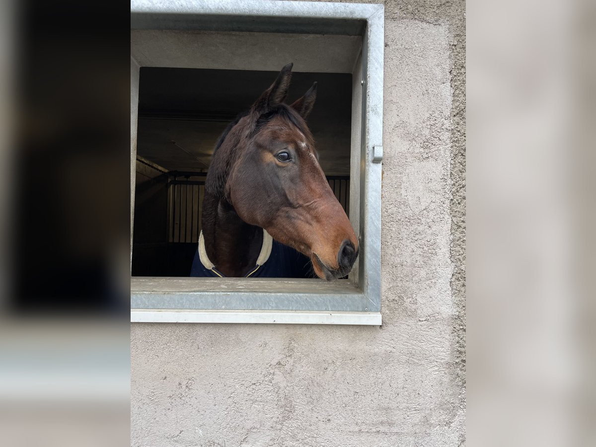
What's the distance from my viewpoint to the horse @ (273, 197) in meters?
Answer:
Roughly 1.35 meters
